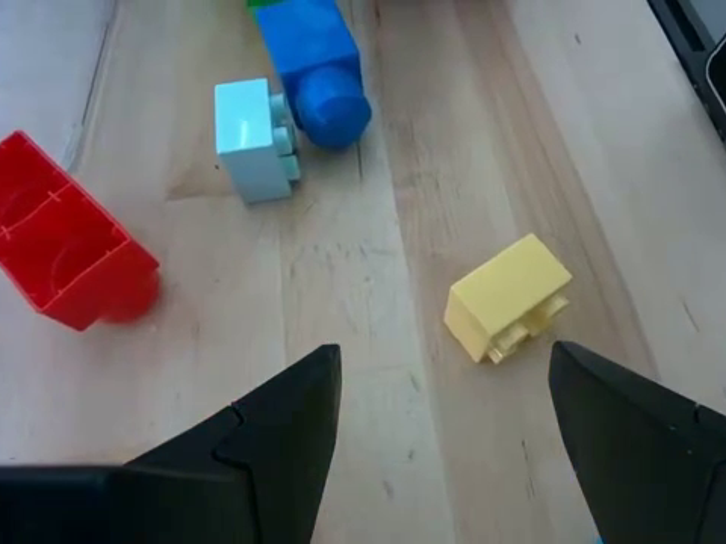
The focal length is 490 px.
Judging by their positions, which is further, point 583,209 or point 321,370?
point 583,209

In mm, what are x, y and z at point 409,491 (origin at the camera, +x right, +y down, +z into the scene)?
(14, 67, 147)

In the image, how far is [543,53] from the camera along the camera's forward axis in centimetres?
21.9

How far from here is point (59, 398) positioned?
169 millimetres

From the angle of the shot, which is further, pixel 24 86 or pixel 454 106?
pixel 24 86

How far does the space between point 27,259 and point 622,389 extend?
167 mm

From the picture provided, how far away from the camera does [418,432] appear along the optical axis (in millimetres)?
154

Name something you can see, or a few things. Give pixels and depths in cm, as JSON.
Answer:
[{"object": "yellow brick", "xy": [505, 295], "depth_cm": 13.8}, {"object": "red brick", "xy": [47, 227], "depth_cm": 15.9}, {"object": "pale blue brick", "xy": [253, 136], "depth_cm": 17.0}]

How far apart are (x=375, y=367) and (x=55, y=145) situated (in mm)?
166

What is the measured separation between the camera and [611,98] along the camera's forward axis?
0.674ft

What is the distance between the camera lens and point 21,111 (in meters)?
0.225

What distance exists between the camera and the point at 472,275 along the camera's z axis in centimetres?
14.1

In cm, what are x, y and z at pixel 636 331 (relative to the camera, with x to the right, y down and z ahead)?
(9.5, 2.1, 16.2)

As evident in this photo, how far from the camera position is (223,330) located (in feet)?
0.572

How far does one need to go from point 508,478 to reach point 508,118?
143mm

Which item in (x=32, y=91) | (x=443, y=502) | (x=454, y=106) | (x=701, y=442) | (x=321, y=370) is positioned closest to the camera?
(x=701, y=442)

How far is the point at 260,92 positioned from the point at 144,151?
0.065m

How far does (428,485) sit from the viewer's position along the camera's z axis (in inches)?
5.80
